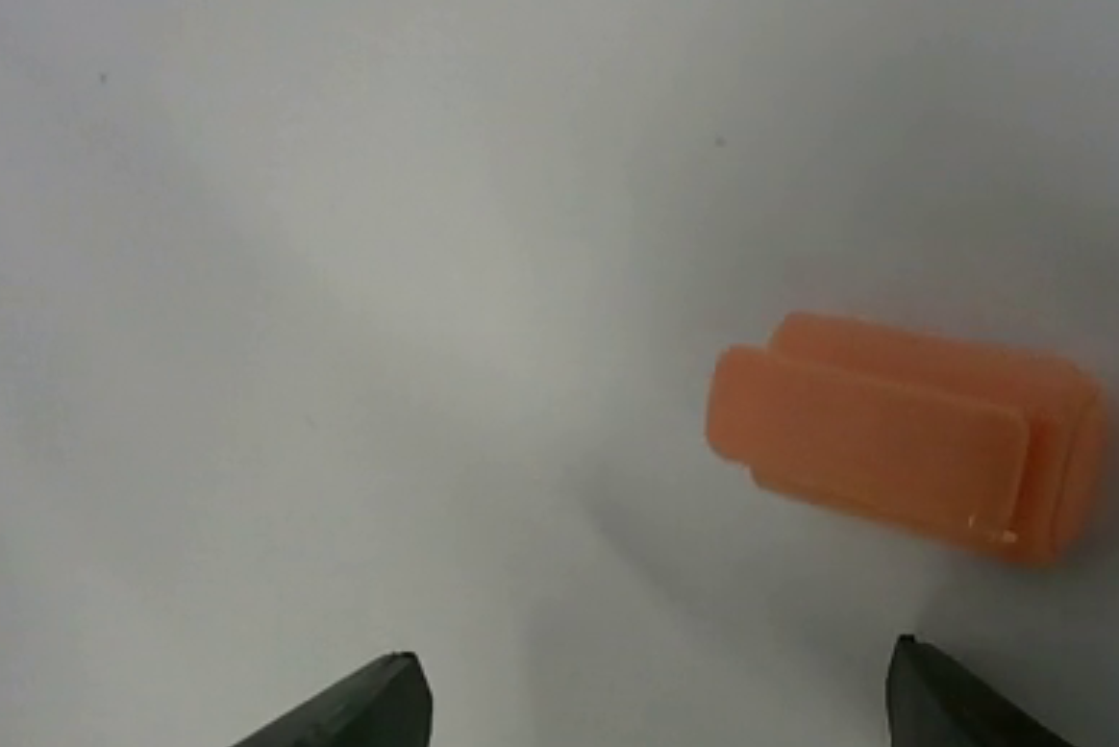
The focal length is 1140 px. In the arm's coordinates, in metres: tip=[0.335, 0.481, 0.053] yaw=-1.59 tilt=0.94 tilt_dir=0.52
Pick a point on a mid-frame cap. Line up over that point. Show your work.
Mid-frame cap: pixel (909, 434)
Where the gripper would land: (733, 647)
Offset right in the picture ≈ 0.035 m
Offset up in the picture ≈ 0.032 m
Picture right, in the arm's axes = (cos(yaw), sin(yaw)) = (cos(-1.59), sin(-1.59)) = (-0.019, -1.000)
Picture up, in the arm's axes = (-sin(yaw), cos(yaw)) = (1.000, -0.019)
Move = offset right × picture right + offset up × picture up = 0.035 × (-0.019, -1.000) + 0.032 × (1.000, -0.019) = (0.031, -0.036) m
Goal = tip + move = (0.335, 0.481) + (0.031, -0.036) = (0.366, 0.445) m
Length of the move = √(0.031² + (-0.036)²) = 0.048 m
Lined up before moving (within 0.02 m)? 0.048 ≥ 0.02, so no
